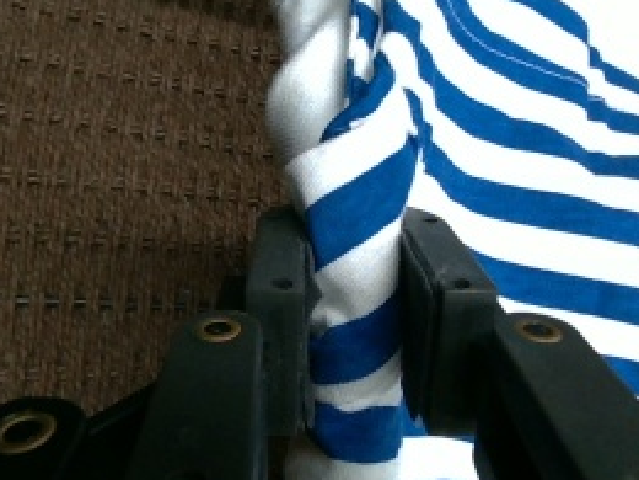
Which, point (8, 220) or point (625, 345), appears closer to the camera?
point (625, 345)

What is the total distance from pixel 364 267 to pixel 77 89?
198 millimetres

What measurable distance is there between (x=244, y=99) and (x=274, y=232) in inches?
7.46

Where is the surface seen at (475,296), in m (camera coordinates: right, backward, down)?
(0.022, -0.077, 0.008)

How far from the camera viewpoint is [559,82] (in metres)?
0.153

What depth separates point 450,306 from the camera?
77 mm

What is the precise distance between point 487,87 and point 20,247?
0.618ft

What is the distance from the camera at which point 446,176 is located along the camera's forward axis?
5.02 inches

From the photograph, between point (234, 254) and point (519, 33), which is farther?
point (234, 254)

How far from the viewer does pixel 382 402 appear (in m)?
0.089

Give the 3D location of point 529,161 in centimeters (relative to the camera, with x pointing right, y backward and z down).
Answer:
(5.4, -13.8, -2.0)

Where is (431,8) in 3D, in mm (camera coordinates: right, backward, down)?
(27, -130, -56)

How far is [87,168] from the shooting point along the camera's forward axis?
0.235 meters

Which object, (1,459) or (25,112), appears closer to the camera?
(1,459)

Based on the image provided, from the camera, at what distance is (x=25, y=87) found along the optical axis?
228mm

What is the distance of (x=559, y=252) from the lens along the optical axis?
13.2 cm

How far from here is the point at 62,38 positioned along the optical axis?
238mm

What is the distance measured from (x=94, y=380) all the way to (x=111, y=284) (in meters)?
0.041

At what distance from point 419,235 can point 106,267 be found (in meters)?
0.175

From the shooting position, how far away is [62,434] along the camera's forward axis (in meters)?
0.058

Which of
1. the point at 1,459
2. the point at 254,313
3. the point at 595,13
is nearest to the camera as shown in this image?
the point at 1,459

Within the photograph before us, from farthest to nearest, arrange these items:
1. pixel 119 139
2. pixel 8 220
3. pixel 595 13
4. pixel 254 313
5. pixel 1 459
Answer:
1. pixel 595 13
2. pixel 119 139
3. pixel 8 220
4. pixel 254 313
5. pixel 1 459

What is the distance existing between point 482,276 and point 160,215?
0.626 feet
